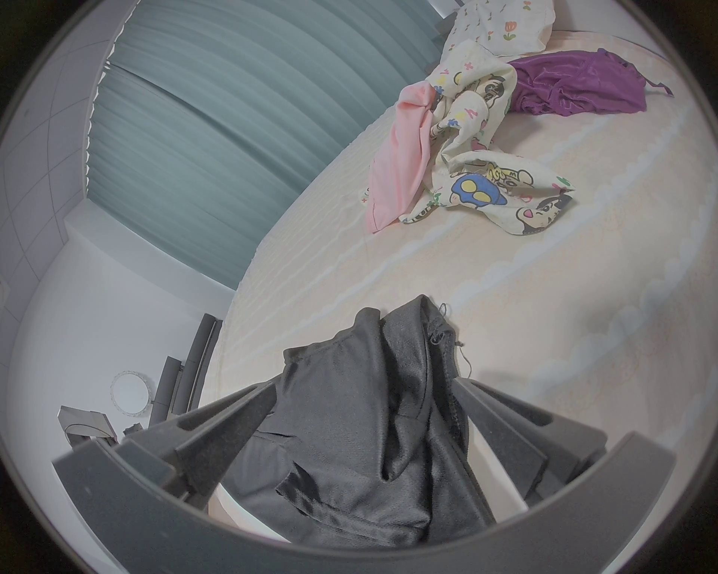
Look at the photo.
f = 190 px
the point at (252, 121) z-depth - 999mm
the point at (207, 218) depth from viewpoint - 1553mm
range to the point at (240, 263) - 2063mm
